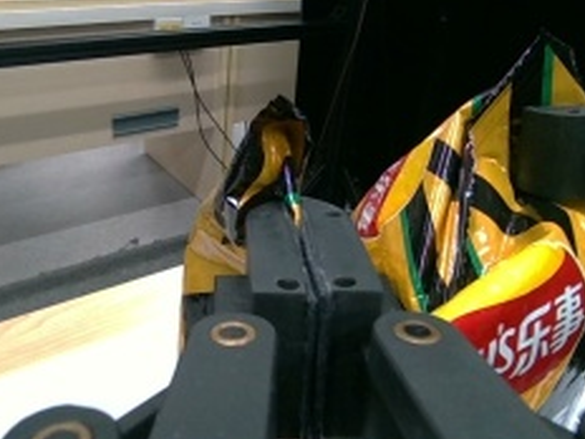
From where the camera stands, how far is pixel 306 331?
3.16 inches

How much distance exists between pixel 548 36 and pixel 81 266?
1575 millimetres

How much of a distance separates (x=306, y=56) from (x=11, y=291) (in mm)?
1020

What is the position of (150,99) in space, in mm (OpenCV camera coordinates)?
(-414, -346, 1544)

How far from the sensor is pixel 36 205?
5.859ft

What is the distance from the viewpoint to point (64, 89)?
4.527 feet

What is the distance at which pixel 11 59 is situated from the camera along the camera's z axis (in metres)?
0.96

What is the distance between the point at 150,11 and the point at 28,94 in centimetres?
37.8

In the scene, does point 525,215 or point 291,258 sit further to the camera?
point 525,215

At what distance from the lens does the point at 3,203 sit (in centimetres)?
178.2

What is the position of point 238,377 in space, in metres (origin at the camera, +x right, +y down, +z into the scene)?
(-0.006, 0.018, 0.062)

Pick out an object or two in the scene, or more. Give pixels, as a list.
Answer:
- crisp bag (513, 253)

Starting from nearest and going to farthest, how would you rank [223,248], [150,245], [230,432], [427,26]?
[230,432], [223,248], [427,26], [150,245]

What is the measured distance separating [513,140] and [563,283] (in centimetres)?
4.7

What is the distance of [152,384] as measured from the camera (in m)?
0.45

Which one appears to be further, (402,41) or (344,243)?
(402,41)

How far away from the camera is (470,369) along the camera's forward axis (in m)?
0.07

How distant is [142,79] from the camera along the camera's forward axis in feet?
4.92
